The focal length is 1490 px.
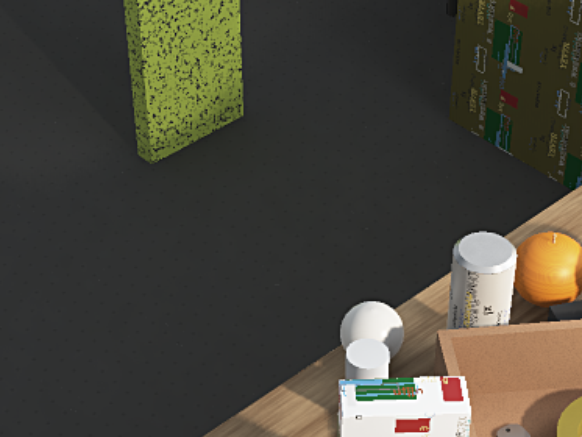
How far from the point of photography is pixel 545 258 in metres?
1.355

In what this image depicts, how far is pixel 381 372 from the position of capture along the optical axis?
1.244 metres

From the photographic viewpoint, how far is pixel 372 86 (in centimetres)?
273.6

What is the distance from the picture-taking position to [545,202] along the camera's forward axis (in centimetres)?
247.3

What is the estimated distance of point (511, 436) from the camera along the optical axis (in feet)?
4.142

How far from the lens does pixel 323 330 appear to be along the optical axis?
224.2cm

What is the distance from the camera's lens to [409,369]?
133.4 centimetres

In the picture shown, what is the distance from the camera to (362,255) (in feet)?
7.789

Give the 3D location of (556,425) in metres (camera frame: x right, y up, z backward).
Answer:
(0.227, -0.177, -1.277)

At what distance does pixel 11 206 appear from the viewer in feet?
8.124

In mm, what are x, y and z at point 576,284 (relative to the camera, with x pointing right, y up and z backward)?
(259, -60, -1360)

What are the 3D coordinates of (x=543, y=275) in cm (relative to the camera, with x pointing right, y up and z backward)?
(22.8, -5.2, -135.3)
